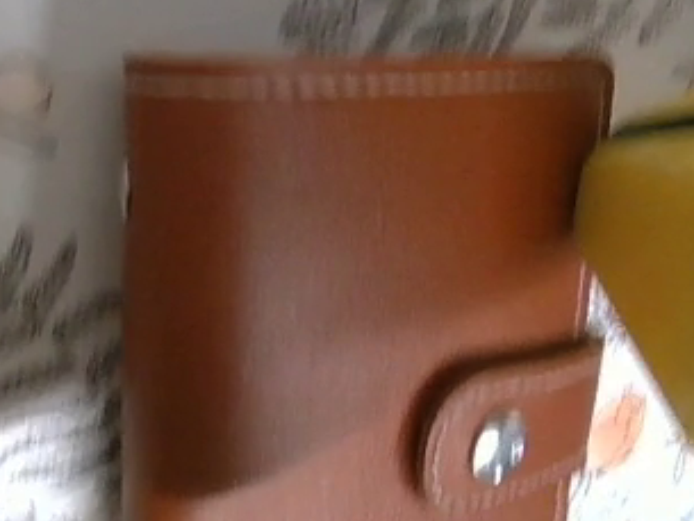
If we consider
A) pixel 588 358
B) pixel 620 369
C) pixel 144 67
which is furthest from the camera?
pixel 620 369

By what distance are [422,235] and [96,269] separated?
0.041 m

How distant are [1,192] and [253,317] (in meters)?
0.032

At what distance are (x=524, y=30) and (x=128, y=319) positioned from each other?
0.259ft

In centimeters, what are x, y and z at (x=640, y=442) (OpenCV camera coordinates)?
(5.9, 3.7, 19.1)

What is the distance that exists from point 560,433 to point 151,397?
6.8 cm

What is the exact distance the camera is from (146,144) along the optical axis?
9.3 centimetres

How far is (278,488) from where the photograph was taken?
0.360ft

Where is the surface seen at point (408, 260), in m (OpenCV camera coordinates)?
(0.007, 0.000, 0.113)

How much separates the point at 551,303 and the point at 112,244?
64 mm

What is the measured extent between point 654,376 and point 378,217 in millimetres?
39

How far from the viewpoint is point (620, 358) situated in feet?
0.587

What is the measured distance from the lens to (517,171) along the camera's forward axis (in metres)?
0.123

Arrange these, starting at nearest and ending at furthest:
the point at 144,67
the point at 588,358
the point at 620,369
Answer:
the point at 144,67 < the point at 588,358 < the point at 620,369

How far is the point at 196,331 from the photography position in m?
0.098

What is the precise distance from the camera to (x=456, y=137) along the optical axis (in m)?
0.114

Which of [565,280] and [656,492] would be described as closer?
[565,280]

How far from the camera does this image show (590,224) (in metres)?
0.128

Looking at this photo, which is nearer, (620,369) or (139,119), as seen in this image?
(139,119)

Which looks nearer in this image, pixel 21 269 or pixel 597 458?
pixel 21 269

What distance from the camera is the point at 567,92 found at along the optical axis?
0.126m

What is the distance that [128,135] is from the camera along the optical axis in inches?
3.74

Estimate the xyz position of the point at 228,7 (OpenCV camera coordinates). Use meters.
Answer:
(-0.015, -0.032, 0.110)
